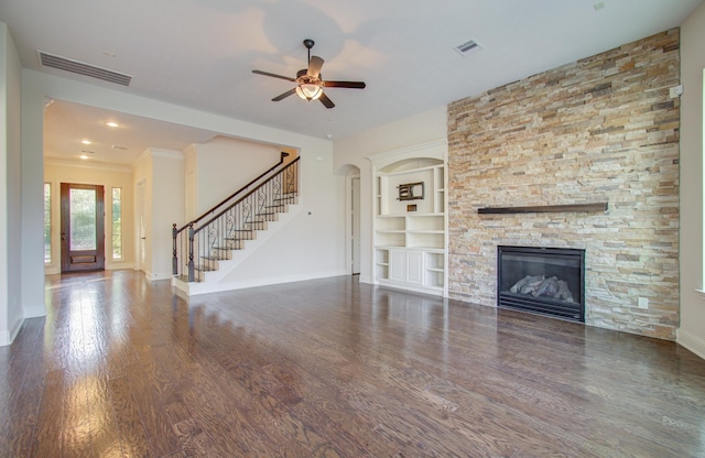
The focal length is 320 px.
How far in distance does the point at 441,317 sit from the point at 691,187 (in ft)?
10.2

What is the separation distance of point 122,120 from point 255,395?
5.62 m

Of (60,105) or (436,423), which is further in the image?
(60,105)

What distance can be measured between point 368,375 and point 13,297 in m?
4.39

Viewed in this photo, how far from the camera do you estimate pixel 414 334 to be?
12.7 ft

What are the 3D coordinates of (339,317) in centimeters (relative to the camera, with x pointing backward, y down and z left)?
(-455, 126, 18)

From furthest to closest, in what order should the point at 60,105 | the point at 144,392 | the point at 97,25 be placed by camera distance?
the point at 60,105 > the point at 97,25 > the point at 144,392

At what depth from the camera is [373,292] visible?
6.34 metres

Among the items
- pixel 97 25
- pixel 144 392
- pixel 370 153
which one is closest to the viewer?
pixel 144 392

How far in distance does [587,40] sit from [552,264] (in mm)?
2890

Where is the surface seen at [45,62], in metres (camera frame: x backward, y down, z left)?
(-4.24, -2.21, 4.06)

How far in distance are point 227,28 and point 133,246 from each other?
890 cm

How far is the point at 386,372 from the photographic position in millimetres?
2840

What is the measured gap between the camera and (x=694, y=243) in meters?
3.34

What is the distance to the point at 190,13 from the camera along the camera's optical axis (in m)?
3.30

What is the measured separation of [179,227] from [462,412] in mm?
8077

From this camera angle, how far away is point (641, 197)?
151 inches

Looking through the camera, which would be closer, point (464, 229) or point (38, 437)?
point (38, 437)

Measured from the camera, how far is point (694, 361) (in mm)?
3088

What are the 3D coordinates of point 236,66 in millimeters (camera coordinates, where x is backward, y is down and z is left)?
(-4355, -2207, 1579)

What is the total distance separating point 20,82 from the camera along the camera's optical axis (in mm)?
4305

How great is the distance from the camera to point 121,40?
376 centimetres

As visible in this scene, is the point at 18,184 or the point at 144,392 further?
the point at 18,184
